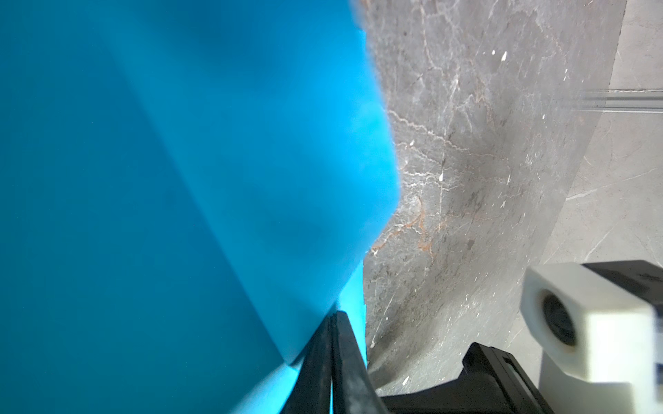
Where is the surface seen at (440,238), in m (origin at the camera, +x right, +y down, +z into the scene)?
(0.070, 0.025, 0.148)

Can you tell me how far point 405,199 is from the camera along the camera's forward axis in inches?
4.31

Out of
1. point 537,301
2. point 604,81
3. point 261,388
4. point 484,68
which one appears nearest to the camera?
point 261,388

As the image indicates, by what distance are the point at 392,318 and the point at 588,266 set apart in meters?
0.09

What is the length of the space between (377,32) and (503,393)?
171 millimetres

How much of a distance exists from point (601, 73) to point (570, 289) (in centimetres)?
50.8

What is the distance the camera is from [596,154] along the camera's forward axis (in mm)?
566

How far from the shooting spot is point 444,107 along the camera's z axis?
109 millimetres

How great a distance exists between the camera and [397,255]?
0.12 m

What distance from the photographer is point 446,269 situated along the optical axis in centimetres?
16.9

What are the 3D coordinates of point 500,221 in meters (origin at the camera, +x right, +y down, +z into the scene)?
(0.165, 0.023, 0.225)

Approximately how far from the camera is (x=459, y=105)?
117 mm

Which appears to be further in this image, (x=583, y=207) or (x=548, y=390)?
(x=583, y=207)

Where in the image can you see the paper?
[180,179]

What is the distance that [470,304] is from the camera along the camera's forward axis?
9.49 inches

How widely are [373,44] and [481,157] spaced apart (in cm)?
11.9

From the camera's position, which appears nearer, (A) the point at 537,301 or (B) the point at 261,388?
(B) the point at 261,388

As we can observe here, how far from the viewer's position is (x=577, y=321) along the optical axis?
82 millimetres
